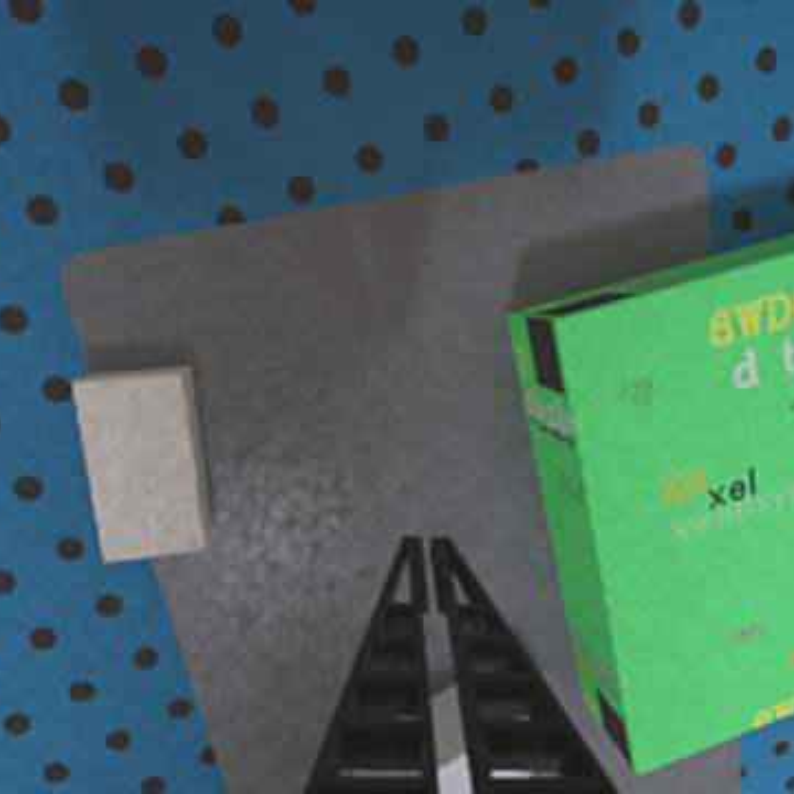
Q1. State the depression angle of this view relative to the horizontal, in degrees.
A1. 74 degrees

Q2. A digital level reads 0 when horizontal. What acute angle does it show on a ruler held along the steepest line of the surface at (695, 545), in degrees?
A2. 0 degrees

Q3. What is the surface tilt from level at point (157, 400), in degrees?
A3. 0 degrees

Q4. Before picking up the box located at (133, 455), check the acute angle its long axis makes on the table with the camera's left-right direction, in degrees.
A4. 87 degrees

